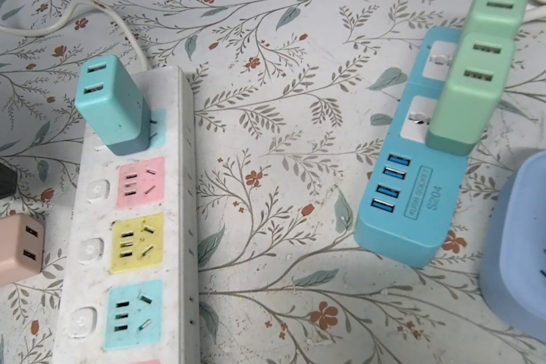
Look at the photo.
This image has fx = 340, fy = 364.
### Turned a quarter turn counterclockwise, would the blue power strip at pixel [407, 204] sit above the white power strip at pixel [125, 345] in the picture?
Yes.

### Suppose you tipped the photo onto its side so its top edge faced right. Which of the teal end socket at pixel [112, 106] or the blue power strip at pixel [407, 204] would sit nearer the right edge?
The teal end socket.

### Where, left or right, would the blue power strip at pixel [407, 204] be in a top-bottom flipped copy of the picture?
Right.

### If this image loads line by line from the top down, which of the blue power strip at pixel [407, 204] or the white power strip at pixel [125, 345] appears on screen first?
The blue power strip.

